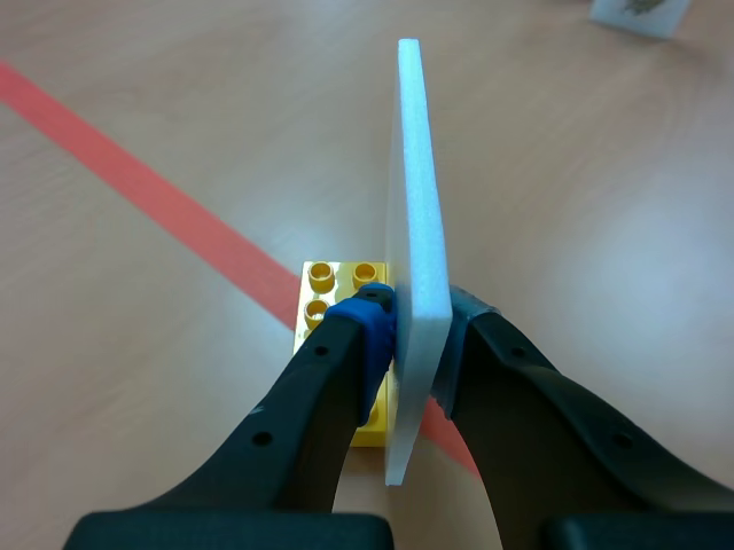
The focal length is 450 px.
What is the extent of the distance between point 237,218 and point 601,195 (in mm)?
176

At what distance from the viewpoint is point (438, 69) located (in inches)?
10.77

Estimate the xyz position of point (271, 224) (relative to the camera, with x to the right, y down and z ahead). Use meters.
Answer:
(-0.045, -0.027, 0.205)

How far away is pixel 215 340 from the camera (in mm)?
174

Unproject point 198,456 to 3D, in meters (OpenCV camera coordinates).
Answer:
(-0.058, 0.059, 0.151)

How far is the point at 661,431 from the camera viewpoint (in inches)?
6.30

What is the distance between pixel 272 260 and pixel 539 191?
13.3cm

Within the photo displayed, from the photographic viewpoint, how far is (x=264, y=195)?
21.4 cm

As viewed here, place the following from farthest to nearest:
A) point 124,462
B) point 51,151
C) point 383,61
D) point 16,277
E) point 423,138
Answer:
point 383,61 > point 51,151 > point 16,277 > point 124,462 > point 423,138

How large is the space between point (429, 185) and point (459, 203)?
0.130 metres

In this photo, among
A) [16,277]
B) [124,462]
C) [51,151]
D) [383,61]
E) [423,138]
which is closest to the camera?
[423,138]

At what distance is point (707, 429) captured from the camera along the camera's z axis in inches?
6.35

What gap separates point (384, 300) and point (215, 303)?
9.6 cm

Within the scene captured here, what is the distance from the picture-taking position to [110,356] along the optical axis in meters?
0.169

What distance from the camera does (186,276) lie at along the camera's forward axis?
0.621 ft

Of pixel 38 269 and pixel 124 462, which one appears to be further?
pixel 38 269

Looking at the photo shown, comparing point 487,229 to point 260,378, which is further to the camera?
point 487,229

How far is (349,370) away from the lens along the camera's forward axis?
9.4 cm

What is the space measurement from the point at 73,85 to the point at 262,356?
20.8cm

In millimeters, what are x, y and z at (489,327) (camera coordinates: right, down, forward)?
(26, 9, 97)

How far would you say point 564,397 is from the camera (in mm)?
73
